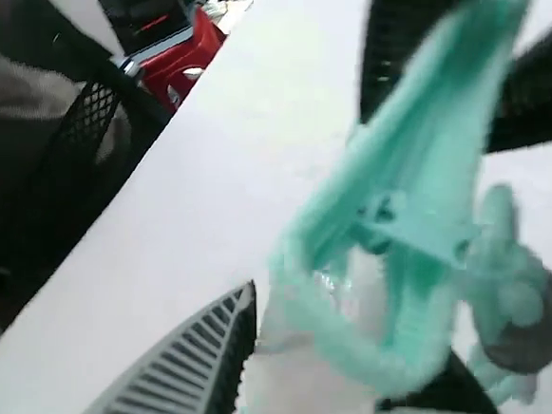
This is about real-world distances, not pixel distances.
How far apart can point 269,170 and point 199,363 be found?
34.8 centimetres

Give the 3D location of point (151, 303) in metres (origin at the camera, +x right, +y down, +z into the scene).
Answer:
(-0.130, 0.101, 0.451)

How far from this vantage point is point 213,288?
1.354 feet

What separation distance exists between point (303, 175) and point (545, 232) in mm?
205

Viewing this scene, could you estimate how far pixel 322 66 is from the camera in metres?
0.451

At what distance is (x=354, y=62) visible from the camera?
1.409 ft

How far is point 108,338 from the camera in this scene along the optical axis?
1.522 feet

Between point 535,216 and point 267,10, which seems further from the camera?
point 267,10

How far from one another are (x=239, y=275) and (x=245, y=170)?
4.58 inches

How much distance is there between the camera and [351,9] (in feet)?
1.517

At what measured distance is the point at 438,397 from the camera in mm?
84

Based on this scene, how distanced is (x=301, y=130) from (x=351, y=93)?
0.060m

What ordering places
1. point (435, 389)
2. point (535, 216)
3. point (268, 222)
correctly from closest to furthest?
point (435, 389) < point (535, 216) < point (268, 222)

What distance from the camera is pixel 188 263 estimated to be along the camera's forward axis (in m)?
0.445

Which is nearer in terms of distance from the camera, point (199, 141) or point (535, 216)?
point (535, 216)

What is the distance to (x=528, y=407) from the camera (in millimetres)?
247

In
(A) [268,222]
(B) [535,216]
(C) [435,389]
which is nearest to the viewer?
(C) [435,389]

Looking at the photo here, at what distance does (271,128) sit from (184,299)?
0.198 metres

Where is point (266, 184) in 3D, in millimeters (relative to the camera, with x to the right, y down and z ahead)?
(-10, -22, 431)

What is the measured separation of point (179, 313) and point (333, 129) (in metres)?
0.234

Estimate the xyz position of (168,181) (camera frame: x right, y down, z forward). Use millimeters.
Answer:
(-129, -30, 520)

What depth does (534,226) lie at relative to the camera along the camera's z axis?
28.2cm
